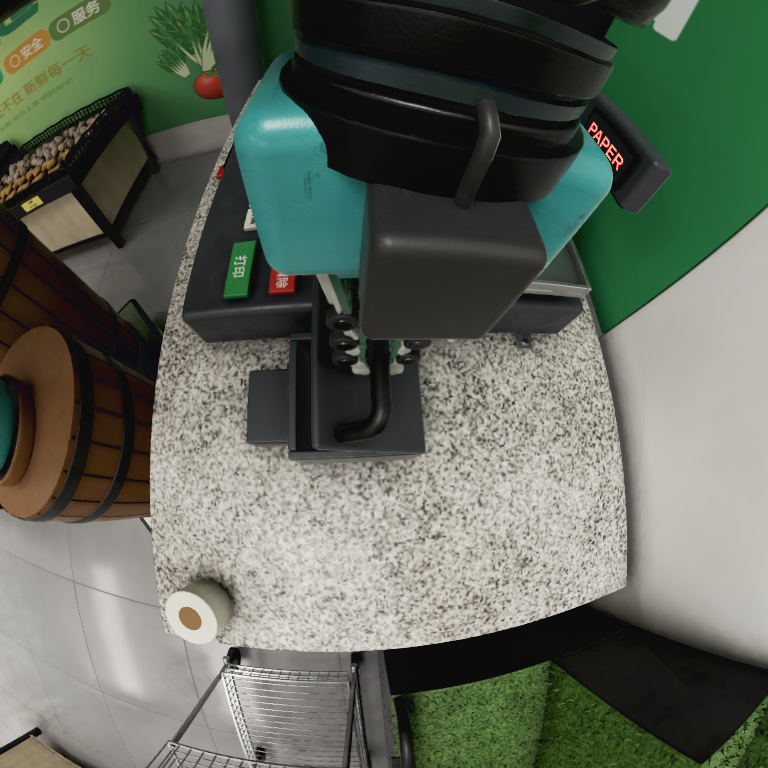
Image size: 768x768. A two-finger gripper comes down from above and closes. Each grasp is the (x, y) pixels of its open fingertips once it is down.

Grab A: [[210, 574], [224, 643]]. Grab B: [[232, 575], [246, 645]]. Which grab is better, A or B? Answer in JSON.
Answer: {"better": "A", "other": "slips"}

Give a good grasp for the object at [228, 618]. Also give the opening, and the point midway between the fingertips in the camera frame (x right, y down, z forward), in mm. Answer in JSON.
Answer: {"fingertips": [[179, 579], [228, 637]], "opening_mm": 85, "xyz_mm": [-199, 248, 270]}

